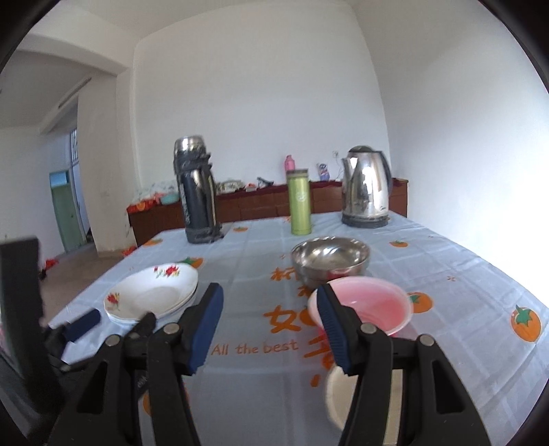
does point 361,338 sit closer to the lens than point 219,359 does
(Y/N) Y
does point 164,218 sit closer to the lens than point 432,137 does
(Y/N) N
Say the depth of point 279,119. 2.35 m
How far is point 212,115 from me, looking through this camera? 2.37 m
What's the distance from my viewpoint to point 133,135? 2.46 m
